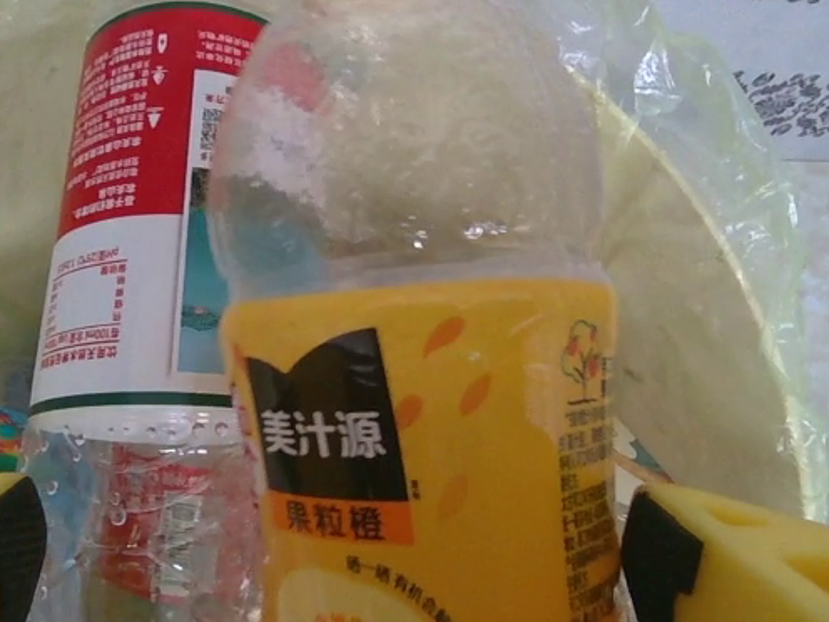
Does hugging the right side of the frame give less or more clearance from the red-labelled bottle at pixel (x=139, y=199) than hugging the left side?

more

Would the lens need a longer focus distance for the red-labelled bottle at pixel (x=139, y=199) than for the orange-labelled bottle at pixel (x=423, y=367)?

yes

A person faces the camera. To push the orange-labelled bottle at pixel (x=423, y=367) toward the red-labelled bottle at pixel (x=139, y=199), which way should they slide it, their left or right?

right

In a depth map coloured red for near and blue for far, would the red-labelled bottle at pixel (x=139, y=199) be bluer than the orange-labelled bottle at pixel (x=423, y=367)?

yes

